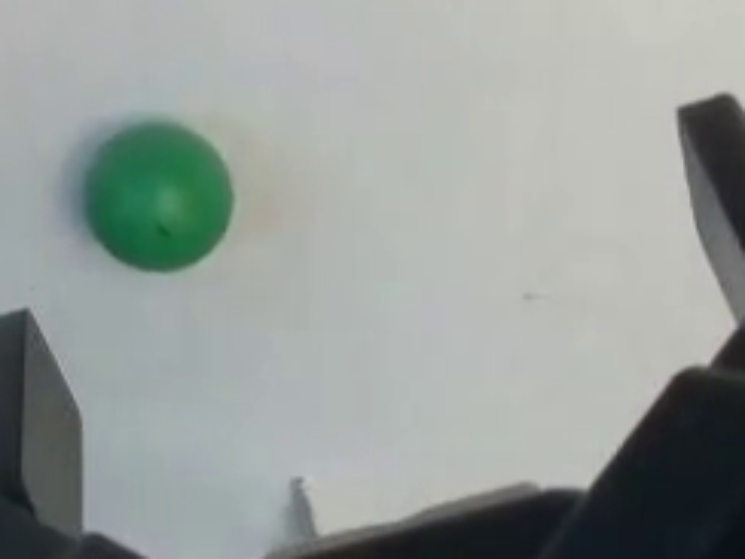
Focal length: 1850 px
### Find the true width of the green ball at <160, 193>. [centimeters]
4.4 cm

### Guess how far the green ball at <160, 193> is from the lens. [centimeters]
53.4 cm

